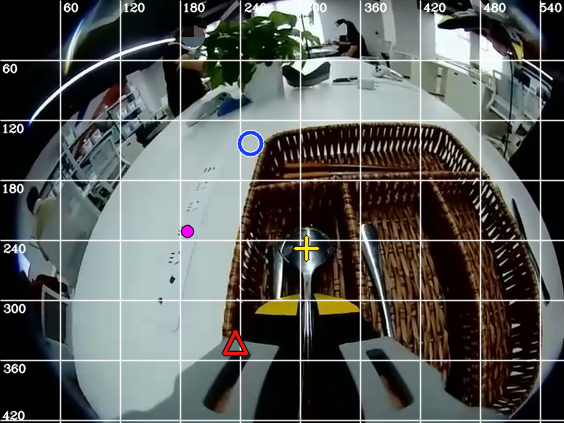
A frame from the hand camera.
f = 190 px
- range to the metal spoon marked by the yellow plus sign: 131 mm.
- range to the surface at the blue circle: 321 mm.
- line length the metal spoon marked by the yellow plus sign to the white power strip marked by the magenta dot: 178 mm.
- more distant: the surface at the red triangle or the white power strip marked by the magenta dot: The white power strip marked by the magenta dot.
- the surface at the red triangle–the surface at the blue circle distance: 328 mm.
